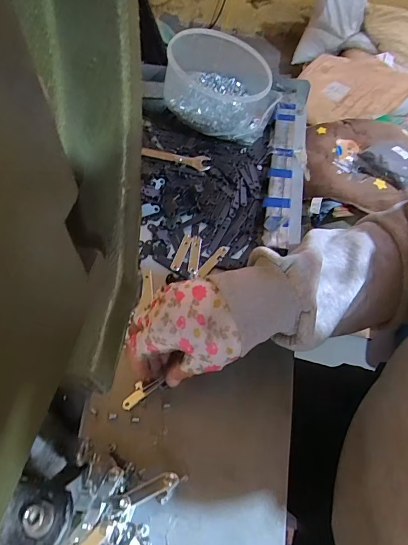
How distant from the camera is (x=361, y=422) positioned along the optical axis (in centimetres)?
36.3

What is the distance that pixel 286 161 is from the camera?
521 mm

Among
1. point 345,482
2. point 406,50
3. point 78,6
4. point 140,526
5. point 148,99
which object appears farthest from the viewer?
point 406,50

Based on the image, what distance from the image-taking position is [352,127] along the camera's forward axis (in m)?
1.084

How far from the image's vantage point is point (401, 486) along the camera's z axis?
0.884 feet

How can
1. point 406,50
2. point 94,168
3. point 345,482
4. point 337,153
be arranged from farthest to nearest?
point 406,50 → point 337,153 → point 345,482 → point 94,168

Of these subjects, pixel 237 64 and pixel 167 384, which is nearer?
pixel 167 384

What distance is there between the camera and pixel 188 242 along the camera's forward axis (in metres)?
0.452

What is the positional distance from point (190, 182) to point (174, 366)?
0.257m

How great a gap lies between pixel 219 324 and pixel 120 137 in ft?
0.586

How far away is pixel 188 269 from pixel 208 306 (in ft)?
0.446

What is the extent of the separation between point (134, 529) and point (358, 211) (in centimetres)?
85.3

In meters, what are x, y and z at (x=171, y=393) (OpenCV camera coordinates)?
(-0.029, 0.110, 0.349)

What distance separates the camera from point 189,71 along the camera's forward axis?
1.997 feet

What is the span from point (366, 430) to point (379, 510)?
7.3cm

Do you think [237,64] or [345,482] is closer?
[345,482]

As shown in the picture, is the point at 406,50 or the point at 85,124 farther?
the point at 406,50

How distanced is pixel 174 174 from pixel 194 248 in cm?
12.5

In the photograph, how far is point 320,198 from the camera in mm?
950

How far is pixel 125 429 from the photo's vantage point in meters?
0.335

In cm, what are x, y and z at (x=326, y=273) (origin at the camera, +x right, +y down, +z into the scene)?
(10.6, 0.1, 33.3)

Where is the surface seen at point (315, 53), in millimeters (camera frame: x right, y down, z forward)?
(598, -1174, 2056)

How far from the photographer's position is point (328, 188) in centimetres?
95.3
